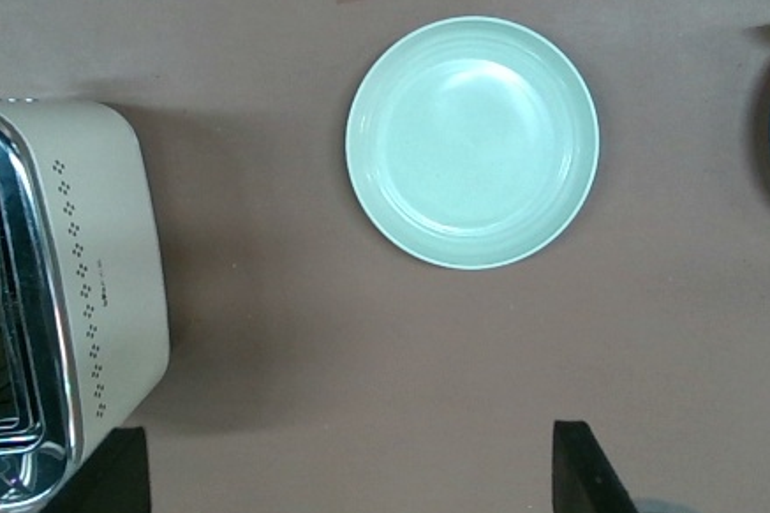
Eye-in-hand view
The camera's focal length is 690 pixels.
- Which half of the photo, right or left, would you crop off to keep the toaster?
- Right.
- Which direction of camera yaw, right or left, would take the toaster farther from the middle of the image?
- Right.
